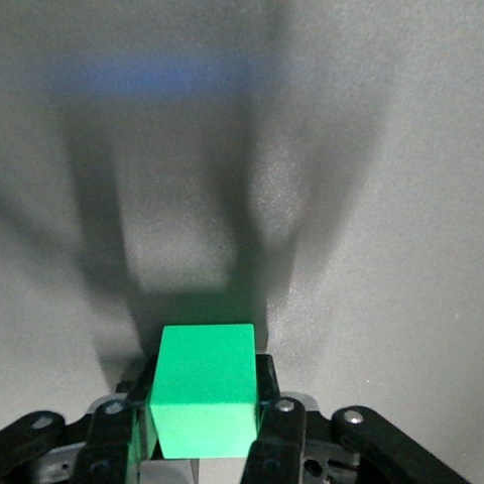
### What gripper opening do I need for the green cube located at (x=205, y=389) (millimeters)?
35 millimeters

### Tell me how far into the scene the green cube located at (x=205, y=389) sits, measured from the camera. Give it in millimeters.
128 millimeters

